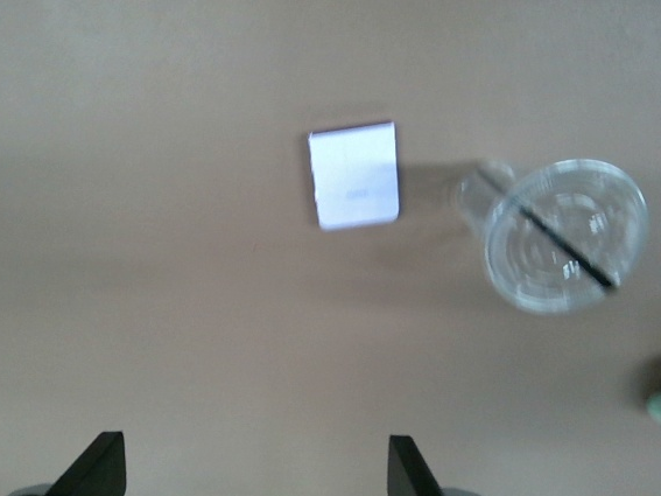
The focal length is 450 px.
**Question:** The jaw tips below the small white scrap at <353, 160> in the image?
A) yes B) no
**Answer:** A

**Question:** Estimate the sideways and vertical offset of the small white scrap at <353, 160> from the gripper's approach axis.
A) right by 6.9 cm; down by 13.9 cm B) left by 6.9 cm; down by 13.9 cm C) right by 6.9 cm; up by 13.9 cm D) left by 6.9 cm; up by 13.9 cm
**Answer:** C

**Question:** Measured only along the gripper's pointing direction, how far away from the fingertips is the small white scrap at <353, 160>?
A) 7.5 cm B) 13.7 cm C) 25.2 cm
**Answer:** C

